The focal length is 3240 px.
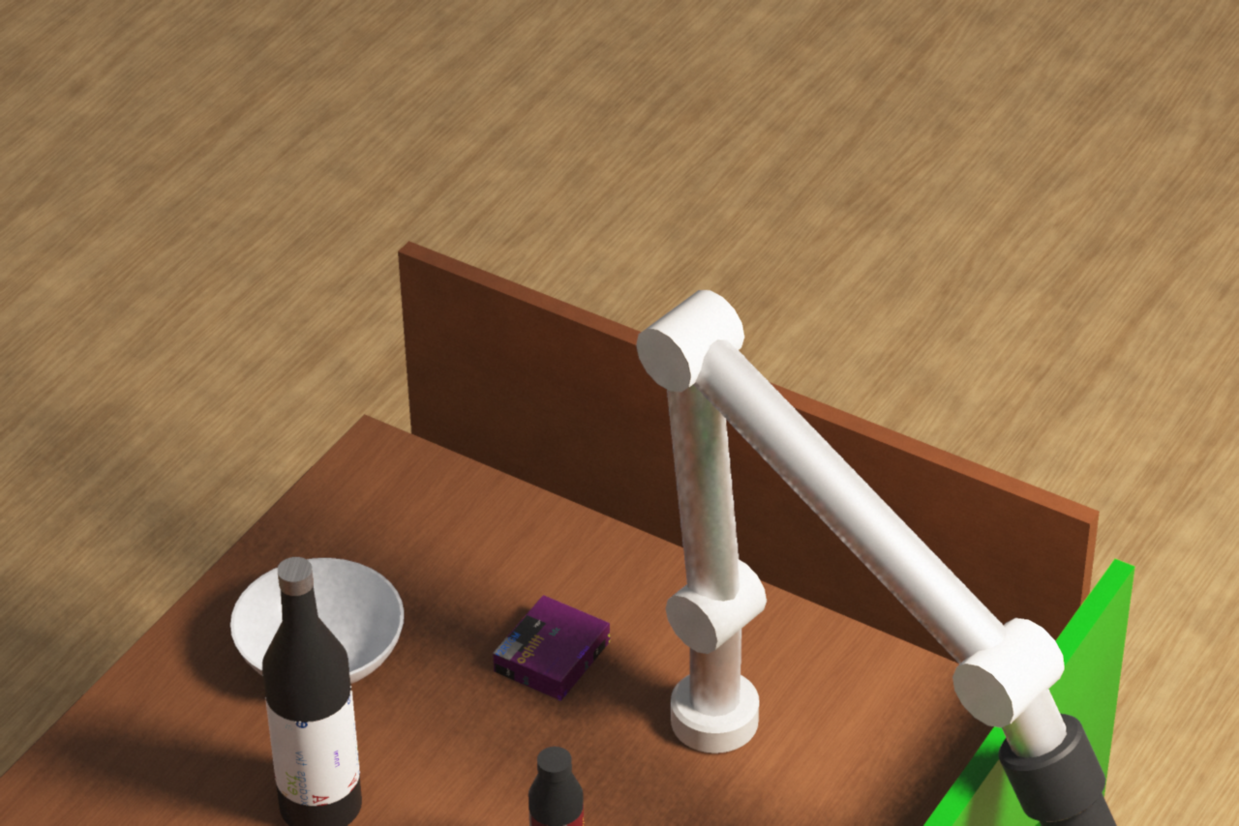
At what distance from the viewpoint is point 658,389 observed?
10.598ft

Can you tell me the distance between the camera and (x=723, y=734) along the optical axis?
298.3 centimetres

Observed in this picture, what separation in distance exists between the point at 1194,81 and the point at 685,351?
7.565ft

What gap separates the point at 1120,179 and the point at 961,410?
56.0cm

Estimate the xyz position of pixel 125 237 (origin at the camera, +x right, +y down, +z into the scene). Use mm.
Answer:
(-698, -248, 4574)

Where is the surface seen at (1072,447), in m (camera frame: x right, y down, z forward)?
(0.590, 0.045, 4.226)

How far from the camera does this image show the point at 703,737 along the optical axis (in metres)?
2.988

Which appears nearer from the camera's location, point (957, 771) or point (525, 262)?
point (957, 771)

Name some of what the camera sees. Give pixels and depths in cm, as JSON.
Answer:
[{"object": "box", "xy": [552, 647], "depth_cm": 307.0}]

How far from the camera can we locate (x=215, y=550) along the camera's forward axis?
4.101 m

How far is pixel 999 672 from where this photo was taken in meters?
2.599

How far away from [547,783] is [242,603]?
437 mm

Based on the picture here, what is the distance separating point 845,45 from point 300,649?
2.316 m

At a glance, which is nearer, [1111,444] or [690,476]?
[690,476]

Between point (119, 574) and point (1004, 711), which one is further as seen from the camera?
point (119, 574)

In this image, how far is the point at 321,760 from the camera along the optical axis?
287.2cm

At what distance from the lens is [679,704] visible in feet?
9.852

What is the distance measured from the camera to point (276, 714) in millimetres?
2844
